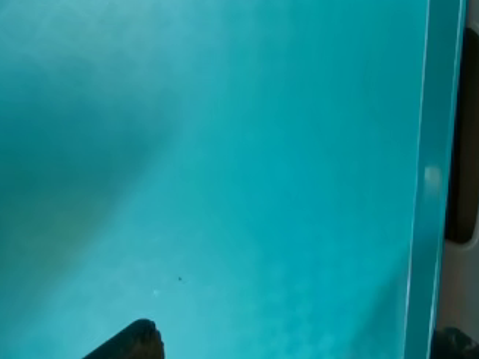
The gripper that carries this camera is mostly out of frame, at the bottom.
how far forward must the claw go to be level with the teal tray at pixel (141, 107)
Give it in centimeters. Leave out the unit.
13.4
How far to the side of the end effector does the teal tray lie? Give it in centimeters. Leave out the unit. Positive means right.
-6.9
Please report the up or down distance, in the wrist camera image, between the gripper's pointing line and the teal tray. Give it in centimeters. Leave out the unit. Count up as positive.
0.6
